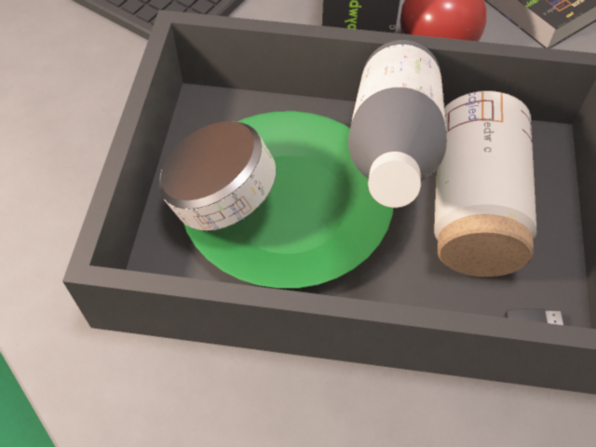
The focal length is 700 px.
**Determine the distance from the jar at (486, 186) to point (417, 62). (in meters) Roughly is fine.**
roughly 0.11 meters

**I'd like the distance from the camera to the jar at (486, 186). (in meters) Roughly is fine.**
Close to 0.49 meters.

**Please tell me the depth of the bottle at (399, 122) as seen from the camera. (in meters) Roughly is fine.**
It's 0.43 meters away.

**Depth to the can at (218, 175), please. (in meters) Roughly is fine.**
About 0.50 meters from the camera.

